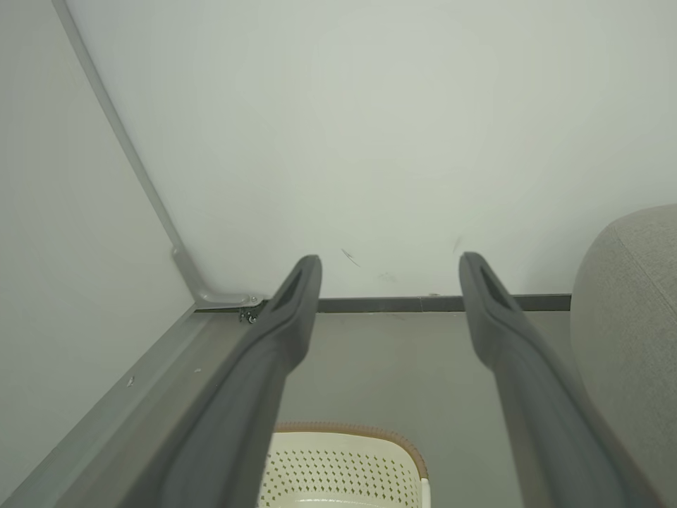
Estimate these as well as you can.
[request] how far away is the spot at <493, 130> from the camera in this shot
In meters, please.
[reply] 0.637 m
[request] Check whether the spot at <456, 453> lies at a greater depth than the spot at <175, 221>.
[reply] no
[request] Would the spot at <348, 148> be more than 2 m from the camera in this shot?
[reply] no
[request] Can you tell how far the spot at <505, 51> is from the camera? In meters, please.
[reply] 0.573 m
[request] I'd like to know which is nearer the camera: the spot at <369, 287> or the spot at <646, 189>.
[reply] the spot at <646, 189>
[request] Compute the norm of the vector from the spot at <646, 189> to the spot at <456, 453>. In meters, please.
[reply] 0.600 m
